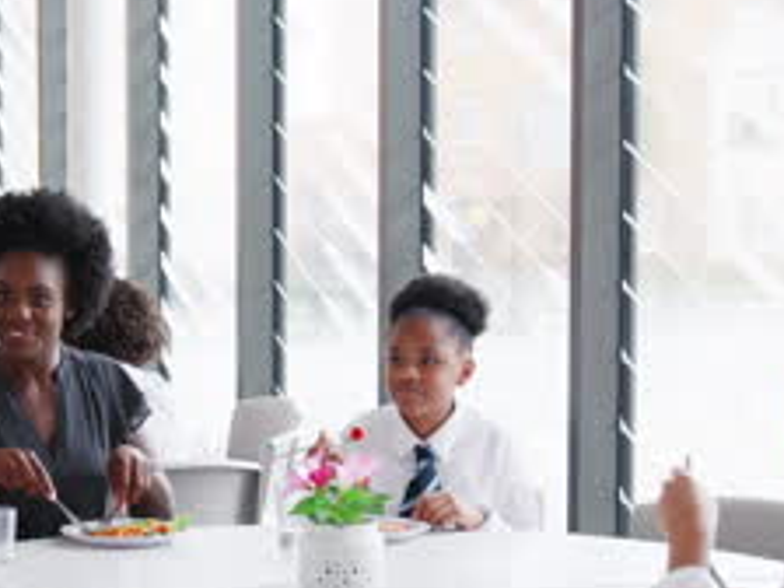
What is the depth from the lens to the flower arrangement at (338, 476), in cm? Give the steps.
Edge pixels: (351, 426), (351, 526)
Actual size across the view ≈ 13.1 cm
Apparent size = 526 - 426 = 100 px
Focal length ≈ 1830 px
Depth = focal length · actual size / apparent size = 1830 · 13.1 / 100 = 239.7 cm
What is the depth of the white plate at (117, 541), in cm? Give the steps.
Edge pixels: (61, 534), (172, 542)
Actual size across the view ≈ 18.4 cm
Apparent size = √((172 - 61)² + (542 - 534)²) = 111 px
Depth = focal length · actual size / apparent size = 1830 · 18.4 / 111 = 303.4 cm
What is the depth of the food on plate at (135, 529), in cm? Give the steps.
Edge pixels: (75, 530), (178, 530)
Actual size across the view ≈ 17.3 cm
Apparent size = 178 - 75 = 103 px
Depth = focal length · actual size / apparent size = 1830 · 17.3 / 103 = 307.4 cm
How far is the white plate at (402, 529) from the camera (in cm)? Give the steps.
Edge pixels: (381, 531), (429, 526)
Actual size across the view ≈ 8.0 cm
Apparent size = √((429 - 381)² + (531 - 526)²) = 48 px
Depth = focal length · actual size / apparent size = 1830 · 8.0 / 48 = 305.0 cm
